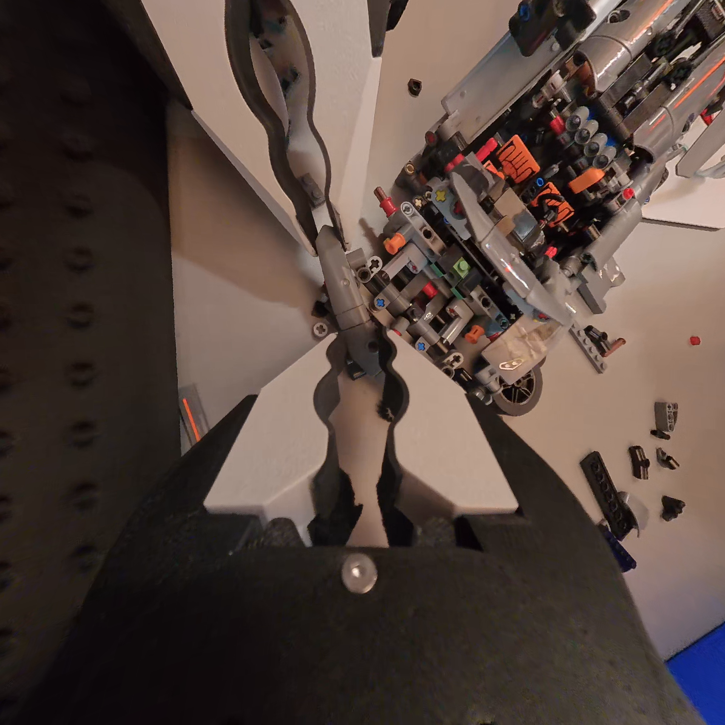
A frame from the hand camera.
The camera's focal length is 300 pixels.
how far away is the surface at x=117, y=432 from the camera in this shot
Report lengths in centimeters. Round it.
11

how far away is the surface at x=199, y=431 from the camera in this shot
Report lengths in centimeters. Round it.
14

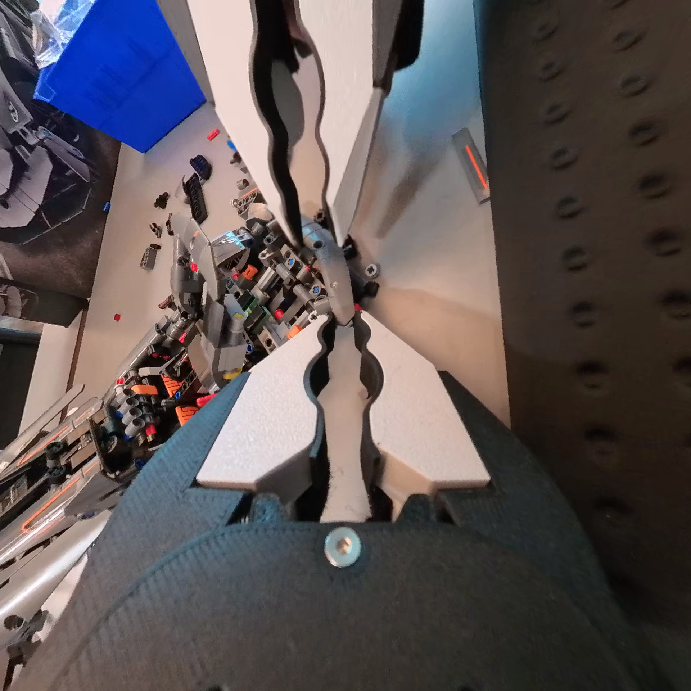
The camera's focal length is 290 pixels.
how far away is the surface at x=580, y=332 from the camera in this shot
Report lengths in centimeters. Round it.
10

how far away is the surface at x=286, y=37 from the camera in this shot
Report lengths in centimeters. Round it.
12

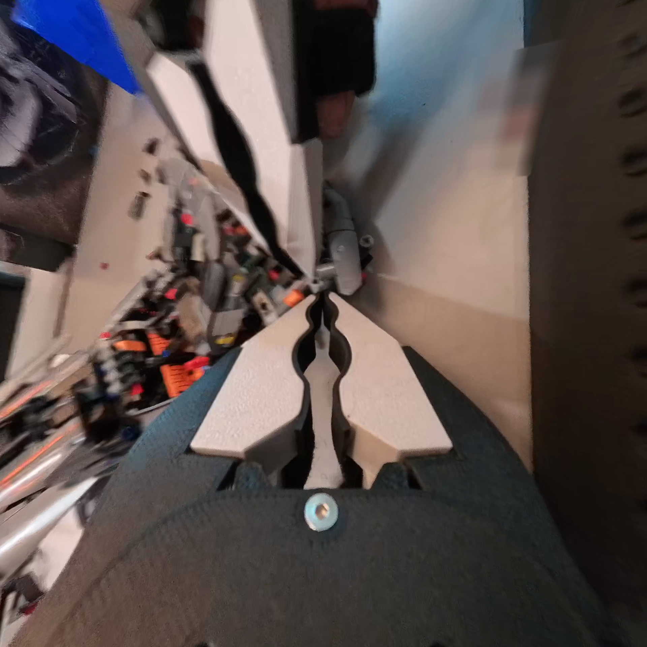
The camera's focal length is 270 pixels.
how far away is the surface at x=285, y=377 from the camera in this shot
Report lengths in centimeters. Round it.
8

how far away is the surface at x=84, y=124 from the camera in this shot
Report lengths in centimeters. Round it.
38

